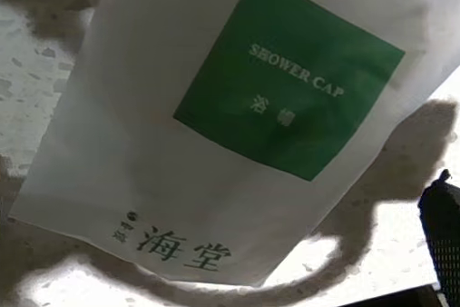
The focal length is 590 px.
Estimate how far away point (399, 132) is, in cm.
13.5
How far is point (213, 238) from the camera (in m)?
0.123
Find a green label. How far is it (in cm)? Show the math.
Location: (295, 71)
Edge pixels: (246, 157), (330, 12)
Size in pixels = sqrt((330 - 246)^2 + (157 - 12)^2) = 168 px
True size ≈ 2.7 cm
Depth = focal length * true size / size in pixels = 590 * 2.7 / 168 = 9.5 cm
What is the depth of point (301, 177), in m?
0.109
